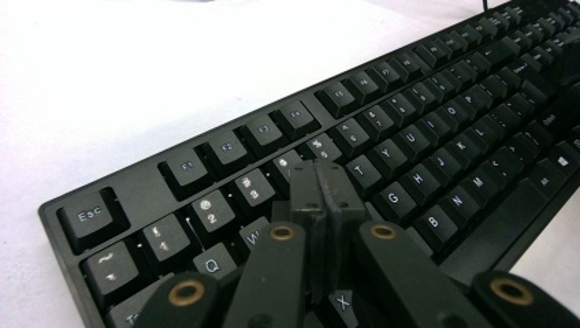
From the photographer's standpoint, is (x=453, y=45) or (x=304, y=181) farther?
(x=453, y=45)

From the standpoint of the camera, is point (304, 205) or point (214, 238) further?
point (214, 238)

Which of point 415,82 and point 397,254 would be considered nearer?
point 397,254

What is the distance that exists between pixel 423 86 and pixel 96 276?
7.10 inches

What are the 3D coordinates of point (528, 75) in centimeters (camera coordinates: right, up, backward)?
(16.3, 6.0, -20.1)

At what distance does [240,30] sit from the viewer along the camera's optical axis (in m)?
0.202

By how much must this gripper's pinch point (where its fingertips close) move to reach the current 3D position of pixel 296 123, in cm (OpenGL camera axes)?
(-0.7, 2.7, -2.8)

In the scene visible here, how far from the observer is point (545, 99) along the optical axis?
7.55 inches

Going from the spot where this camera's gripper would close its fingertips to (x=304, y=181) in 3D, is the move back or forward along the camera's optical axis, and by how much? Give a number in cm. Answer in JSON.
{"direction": "back", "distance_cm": 2.0}

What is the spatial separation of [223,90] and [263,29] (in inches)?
2.55

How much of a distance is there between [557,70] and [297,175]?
23.8 cm

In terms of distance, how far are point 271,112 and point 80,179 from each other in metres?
0.092

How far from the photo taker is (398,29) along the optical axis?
23.7 centimetres

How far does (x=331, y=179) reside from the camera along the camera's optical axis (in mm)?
92

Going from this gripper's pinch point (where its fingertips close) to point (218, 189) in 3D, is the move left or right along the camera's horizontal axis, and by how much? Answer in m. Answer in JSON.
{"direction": "left", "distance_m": 0.039}

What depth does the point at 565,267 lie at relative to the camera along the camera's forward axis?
15.7 cm

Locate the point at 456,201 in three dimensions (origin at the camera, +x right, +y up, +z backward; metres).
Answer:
(0.079, -0.018, -0.140)

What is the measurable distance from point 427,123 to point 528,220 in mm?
67

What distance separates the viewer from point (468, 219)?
0.449ft

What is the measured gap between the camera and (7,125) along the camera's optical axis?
0.139 metres

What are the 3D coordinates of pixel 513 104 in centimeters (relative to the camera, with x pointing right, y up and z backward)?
(13.9, 3.7, -18.3)

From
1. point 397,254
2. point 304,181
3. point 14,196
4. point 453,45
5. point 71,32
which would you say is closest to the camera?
point 397,254

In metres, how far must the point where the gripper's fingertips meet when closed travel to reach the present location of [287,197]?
0.016

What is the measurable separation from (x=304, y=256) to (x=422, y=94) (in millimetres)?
142

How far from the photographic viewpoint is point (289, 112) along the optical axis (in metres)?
0.144

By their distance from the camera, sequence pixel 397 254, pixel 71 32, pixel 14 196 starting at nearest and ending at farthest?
pixel 397 254 → pixel 14 196 → pixel 71 32

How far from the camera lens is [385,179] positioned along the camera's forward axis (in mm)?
140
